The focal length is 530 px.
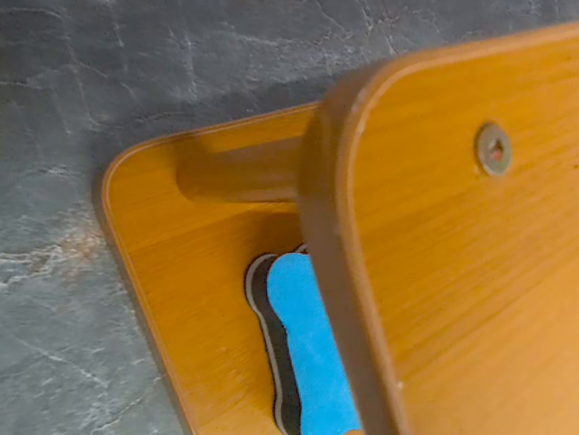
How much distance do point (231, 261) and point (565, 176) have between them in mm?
139

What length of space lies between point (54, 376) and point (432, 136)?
0.515 ft

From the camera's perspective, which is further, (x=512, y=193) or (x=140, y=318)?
(x=140, y=318)

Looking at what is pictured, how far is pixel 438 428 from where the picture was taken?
75 millimetres

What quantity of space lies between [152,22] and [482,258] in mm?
158

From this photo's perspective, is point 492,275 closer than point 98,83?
Yes

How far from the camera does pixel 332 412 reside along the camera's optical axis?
0.644ft

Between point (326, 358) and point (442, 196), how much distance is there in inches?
5.12

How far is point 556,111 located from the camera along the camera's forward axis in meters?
0.09

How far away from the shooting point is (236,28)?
0.716 feet

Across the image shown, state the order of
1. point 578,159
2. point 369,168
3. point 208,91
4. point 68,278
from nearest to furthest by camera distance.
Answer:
point 369,168 → point 578,159 → point 68,278 → point 208,91

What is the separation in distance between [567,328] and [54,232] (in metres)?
0.16

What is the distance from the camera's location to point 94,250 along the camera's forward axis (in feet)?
0.64

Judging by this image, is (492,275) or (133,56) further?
(133,56)

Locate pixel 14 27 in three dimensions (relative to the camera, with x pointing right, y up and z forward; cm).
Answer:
(-7.5, 5.0, 18.8)

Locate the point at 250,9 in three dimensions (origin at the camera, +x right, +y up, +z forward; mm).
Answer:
(-11, 72, 221)

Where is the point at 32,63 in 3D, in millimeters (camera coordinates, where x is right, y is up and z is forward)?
(-71, 41, 190)

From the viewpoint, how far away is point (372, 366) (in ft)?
0.23

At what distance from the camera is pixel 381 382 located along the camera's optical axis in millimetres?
72

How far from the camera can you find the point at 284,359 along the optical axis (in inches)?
7.76

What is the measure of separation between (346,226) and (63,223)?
143 mm

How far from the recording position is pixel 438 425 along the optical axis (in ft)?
0.25

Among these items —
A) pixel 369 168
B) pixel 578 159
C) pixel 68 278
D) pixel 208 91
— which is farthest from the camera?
pixel 208 91
